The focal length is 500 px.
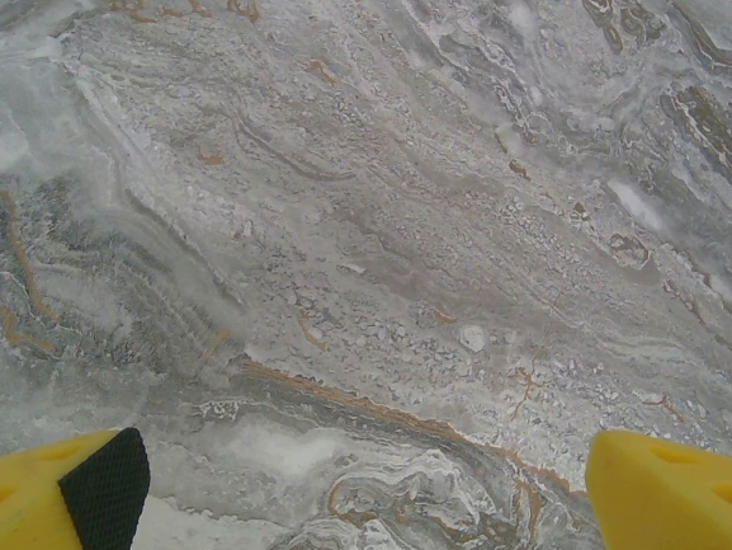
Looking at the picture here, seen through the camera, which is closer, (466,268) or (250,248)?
(250,248)

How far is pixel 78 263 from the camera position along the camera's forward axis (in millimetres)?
161

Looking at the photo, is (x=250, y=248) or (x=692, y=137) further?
(x=692, y=137)

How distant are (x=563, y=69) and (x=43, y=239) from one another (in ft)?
0.801

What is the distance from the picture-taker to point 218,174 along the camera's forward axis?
18.3cm

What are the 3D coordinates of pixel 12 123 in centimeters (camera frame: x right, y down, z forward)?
(-12.2, -5.2, 16.7)

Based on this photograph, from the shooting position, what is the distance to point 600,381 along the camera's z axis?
0.204 metres

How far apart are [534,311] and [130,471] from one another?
16.3 cm

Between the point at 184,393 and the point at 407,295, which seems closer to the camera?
the point at 184,393

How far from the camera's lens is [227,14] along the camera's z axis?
205 mm

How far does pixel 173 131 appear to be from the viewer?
0.601 ft

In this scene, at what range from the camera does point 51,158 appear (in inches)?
6.60

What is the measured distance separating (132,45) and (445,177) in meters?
0.135

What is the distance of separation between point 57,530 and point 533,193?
207 millimetres

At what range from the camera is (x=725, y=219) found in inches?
9.97

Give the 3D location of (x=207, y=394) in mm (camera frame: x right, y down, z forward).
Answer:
(-51, 39, 160)

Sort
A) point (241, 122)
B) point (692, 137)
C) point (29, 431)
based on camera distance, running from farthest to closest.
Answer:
1. point (692, 137)
2. point (241, 122)
3. point (29, 431)

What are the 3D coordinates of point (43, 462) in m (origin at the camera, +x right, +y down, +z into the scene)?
(-0.049, 0.029, 0.075)

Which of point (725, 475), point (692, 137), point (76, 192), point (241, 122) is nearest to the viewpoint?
point (725, 475)

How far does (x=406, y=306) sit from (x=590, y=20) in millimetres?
201

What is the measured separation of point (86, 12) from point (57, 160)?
0.065m

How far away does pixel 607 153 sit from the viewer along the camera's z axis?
243 mm

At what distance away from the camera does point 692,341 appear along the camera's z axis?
224mm
